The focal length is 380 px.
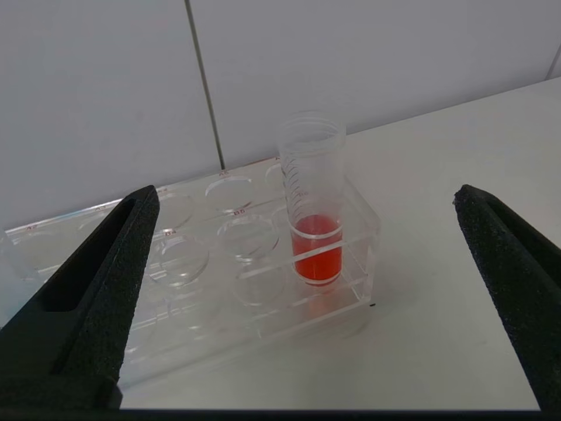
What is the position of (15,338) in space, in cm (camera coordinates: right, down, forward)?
(-4.8, 2.3, 6.7)

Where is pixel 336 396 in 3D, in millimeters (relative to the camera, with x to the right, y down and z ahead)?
(31, 102, 208)

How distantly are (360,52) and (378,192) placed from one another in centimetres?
12.7

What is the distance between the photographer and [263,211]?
0.31m

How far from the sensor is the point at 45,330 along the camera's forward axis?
0.07 metres

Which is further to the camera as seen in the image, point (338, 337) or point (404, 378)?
point (338, 337)

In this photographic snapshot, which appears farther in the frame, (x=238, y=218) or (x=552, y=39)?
(x=552, y=39)

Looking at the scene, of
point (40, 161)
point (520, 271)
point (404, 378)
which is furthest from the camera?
point (40, 161)

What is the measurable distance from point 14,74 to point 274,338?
0.25 m

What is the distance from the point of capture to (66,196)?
1.047 ft

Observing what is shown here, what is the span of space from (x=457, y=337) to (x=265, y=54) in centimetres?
24.8

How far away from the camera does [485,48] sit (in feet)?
1.27

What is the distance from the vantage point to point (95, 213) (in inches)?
12.76

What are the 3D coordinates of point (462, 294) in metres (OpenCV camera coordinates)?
(0.120, 0.055, 0.248)

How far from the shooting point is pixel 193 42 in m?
0.28

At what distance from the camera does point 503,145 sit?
36.1cm

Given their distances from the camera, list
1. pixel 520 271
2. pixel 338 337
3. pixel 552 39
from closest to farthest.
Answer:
pixel 520 271 → pixel 338 337 → pixel 552 39

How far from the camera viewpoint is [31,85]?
0.26m

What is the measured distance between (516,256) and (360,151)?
29.3cm

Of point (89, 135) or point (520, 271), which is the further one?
point (89, 135)

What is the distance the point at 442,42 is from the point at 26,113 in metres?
0.36

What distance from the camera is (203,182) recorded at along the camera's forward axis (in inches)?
13.52

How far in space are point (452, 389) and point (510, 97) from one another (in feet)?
1.14
